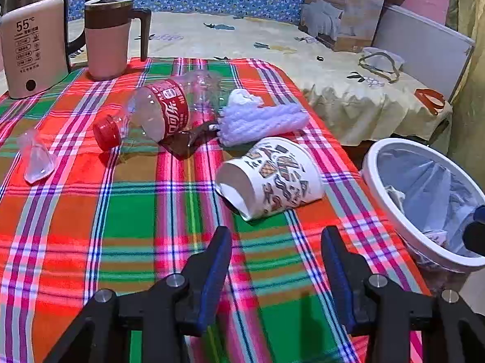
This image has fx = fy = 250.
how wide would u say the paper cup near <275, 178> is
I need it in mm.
About 60 millimeters across.
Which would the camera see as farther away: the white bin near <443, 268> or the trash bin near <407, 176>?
The trash bin is the more distant one.
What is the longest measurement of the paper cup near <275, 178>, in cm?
9.2 centimeters or so.
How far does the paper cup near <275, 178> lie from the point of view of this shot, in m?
The depth is 0.198 meters.
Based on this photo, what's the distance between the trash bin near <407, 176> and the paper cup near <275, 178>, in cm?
It comes to 29.5 centimeters.
